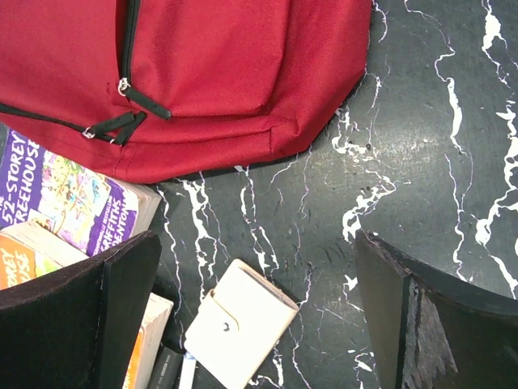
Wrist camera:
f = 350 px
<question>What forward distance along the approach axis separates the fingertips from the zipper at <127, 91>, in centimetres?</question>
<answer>About 21cm.</answer>
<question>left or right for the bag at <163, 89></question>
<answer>Left.</answer>
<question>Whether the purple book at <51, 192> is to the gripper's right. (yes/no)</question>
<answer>No.</answer>
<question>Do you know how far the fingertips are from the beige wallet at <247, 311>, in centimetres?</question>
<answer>About 20cm.</answer>
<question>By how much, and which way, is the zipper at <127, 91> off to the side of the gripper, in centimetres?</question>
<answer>13cm to the left.</answer>
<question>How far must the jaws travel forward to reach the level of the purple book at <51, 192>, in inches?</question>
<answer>About 7in.</answer>
